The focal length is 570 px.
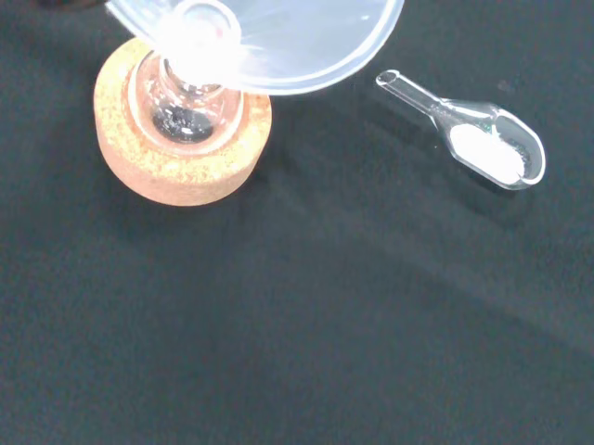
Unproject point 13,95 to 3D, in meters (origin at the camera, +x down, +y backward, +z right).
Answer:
(-0.059, -0.266, -0.133)

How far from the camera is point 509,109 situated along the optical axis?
1.152ft

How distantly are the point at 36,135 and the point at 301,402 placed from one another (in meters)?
0.173

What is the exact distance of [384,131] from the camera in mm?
320

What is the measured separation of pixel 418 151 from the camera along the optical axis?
1.057ft

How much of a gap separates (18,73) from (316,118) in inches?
5.84

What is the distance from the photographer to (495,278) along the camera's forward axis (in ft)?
1.015

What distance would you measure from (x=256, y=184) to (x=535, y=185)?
0.169 meters

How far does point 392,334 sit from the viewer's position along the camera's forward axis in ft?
0.926

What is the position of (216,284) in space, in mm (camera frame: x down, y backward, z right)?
(29, -265, -39)

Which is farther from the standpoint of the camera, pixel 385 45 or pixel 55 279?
pixel 385 45

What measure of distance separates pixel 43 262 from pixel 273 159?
119 mm

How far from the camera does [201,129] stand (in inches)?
9.99

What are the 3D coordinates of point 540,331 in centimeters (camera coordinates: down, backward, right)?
(5.8, -30.7, 12.9)

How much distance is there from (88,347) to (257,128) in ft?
0.400

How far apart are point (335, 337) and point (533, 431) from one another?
4.42 inches

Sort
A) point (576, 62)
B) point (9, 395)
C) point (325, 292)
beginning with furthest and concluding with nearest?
point (576, 62) > point (325, 292) > point (9, 395)

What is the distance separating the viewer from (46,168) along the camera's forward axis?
260mm

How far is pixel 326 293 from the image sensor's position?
279 millimetres

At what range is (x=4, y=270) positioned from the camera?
0.241 meters

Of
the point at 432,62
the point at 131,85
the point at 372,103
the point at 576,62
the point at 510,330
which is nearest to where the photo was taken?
the point at 131,85

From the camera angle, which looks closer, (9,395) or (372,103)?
(9,395)

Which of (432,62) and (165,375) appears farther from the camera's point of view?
(432,62)
